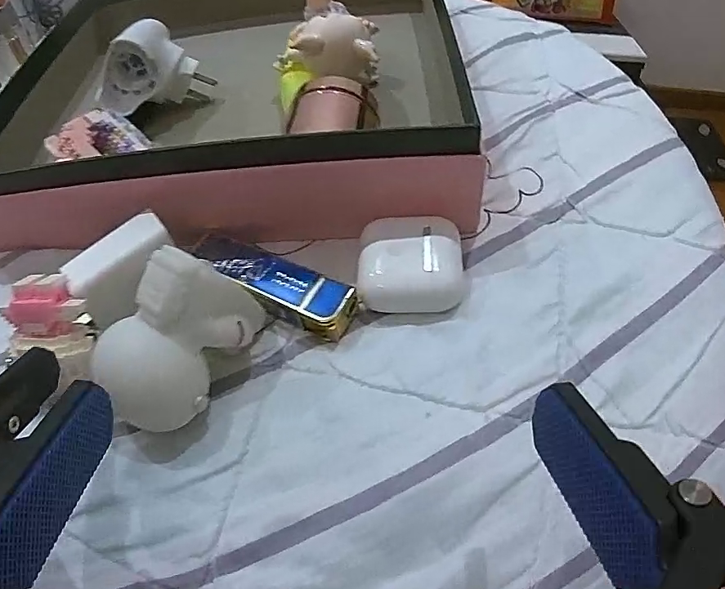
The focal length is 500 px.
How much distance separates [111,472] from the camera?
6.80 inches

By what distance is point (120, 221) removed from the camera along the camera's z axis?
21.9 cm

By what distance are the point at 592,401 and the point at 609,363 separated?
1.8 centimetres

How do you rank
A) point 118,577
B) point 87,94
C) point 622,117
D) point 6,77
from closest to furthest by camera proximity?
1. point 118,577
2. point 622,117
3. point 87,94
4. point 6,77

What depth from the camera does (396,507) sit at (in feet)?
0.530

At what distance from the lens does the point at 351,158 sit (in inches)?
7.46

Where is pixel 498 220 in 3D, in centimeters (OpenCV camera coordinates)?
(6.4, -3.3, 22.6)

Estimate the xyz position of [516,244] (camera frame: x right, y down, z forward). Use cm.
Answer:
(6.9, -2.1, 21.8)

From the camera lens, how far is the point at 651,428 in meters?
0.166

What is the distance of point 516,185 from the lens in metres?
0.236

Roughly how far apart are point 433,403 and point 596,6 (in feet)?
3.440

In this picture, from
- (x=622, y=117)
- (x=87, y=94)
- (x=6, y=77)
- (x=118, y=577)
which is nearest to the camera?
(x=118, y=577)

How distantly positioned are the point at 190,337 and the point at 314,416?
0.176 ft

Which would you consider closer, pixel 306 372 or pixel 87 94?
pixel 306 372

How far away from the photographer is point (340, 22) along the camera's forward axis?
0.771 feet

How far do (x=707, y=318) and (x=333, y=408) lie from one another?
0.548 feet

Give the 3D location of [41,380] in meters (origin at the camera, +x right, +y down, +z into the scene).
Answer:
(-0.110, 0.032, 0.147)

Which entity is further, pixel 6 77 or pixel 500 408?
pixel 6 77

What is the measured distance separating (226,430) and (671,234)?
0.719 ft

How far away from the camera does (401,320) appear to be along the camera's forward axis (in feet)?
0.665

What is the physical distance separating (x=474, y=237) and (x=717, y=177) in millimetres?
1361

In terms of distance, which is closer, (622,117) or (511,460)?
(511,460)

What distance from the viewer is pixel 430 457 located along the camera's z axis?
0.559ft
